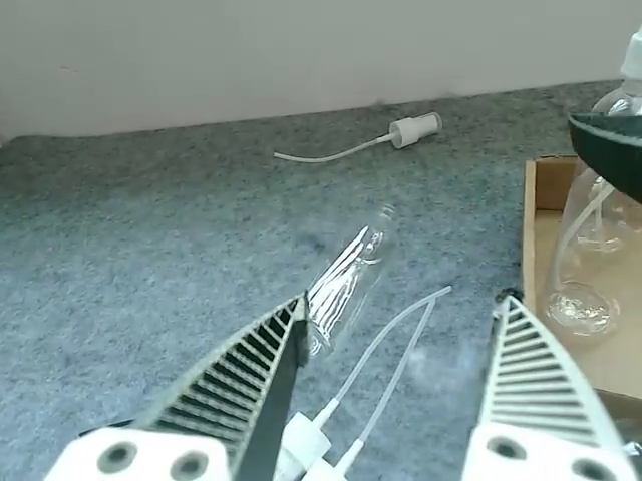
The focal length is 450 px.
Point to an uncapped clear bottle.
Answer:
[346,282]

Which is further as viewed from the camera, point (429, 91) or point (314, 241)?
point (429, 91)

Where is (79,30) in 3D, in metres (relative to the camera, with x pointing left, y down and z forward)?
(0.226, -0.197, 0.426)

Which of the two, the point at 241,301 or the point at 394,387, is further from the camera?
the point at 241,301

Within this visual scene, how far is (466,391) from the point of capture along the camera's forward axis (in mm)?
228

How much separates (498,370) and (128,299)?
28.2 centimetres

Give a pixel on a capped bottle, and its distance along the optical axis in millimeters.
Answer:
(587, 252), 274 millimeters

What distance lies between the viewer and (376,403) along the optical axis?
232 millimetres

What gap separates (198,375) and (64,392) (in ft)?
0.752

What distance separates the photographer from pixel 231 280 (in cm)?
31.3

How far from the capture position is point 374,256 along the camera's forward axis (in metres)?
0.304

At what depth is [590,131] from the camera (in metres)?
0.143

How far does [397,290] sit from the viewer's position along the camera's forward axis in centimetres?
28.1

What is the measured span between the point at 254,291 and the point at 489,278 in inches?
5.87

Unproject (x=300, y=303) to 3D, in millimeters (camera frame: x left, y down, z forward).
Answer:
(5, 17, 121)

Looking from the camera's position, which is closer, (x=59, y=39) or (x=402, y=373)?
(x=402, y=373)

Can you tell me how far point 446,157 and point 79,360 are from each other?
30.2 cm

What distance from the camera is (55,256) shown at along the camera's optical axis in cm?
36.7

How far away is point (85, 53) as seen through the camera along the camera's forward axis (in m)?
0.441
